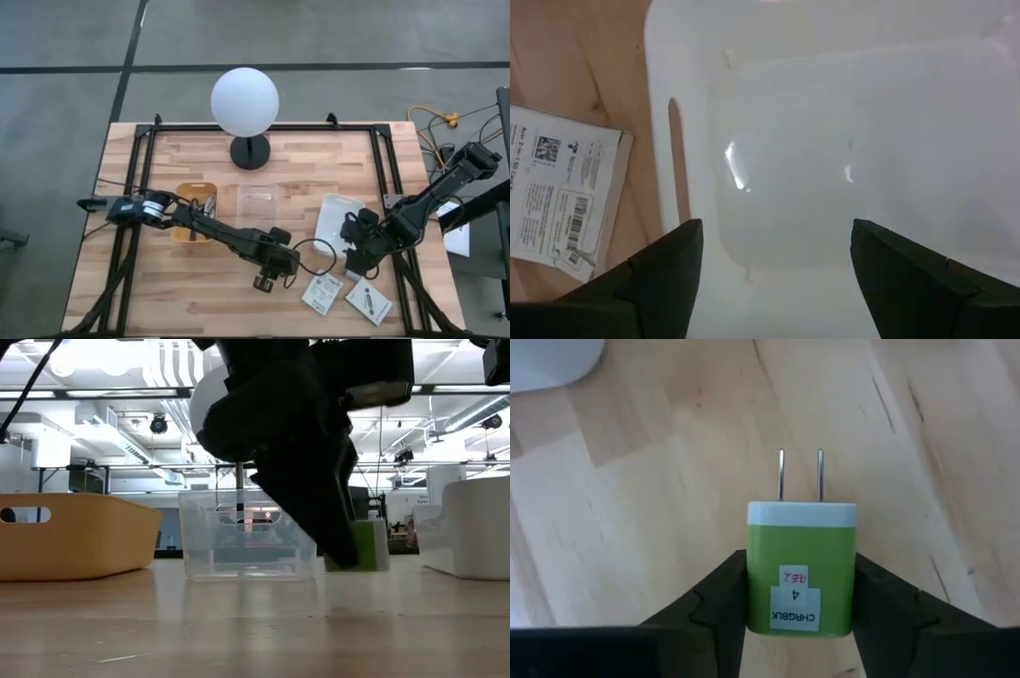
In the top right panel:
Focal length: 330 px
How far the fingers are from the white bin at [854, 151] (mm)? Roughly is fine.
102 mm

